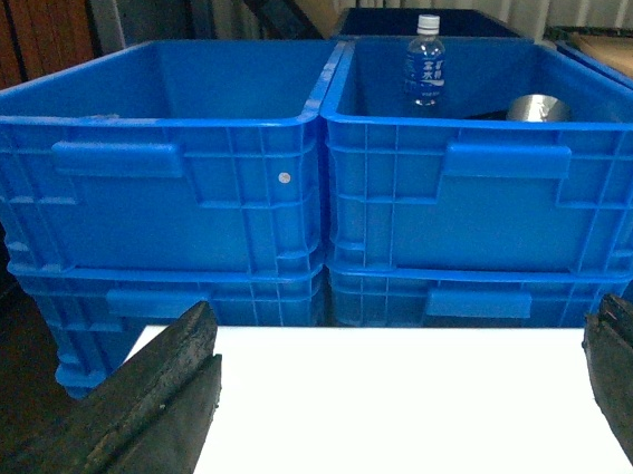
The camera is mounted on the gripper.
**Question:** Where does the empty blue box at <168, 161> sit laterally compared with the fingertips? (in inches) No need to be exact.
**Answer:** 7 inches to the left

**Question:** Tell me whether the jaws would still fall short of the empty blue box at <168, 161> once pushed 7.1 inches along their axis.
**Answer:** yep

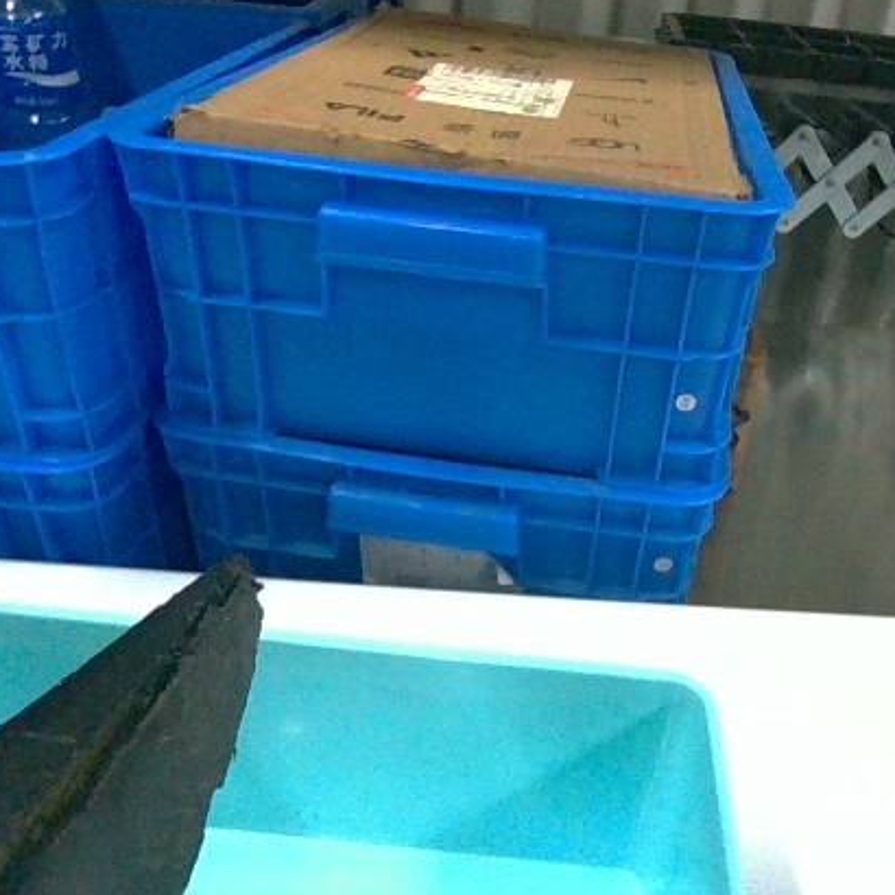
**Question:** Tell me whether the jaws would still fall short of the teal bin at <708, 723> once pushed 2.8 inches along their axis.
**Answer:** yep

